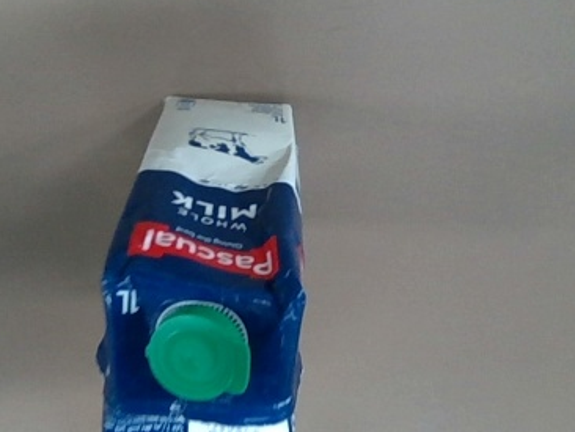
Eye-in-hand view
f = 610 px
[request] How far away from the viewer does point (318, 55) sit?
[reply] It's roughly 362 millimetres from the lens.
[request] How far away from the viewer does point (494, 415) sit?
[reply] It's roughly 492 millimetres from the lens.
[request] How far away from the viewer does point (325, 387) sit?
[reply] It's roughly 469 millimetres from the lens.
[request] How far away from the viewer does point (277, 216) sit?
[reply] It's roughly 247 millimetres from the lens.
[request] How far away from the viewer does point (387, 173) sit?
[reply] It's roughly 396 millimetres from the lens.
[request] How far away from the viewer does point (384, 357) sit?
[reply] It's roughly 460 millimetres from the lens.
